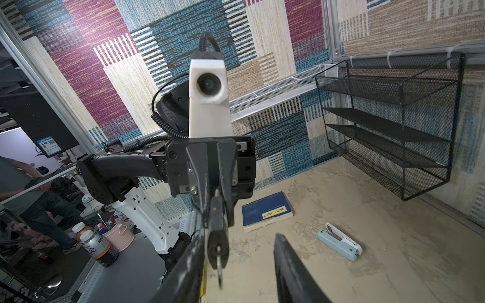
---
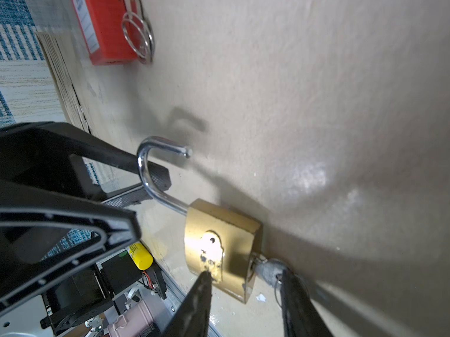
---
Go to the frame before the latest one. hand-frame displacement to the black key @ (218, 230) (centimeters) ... 1.1 to the left, 0.7 up and 0.4 forward
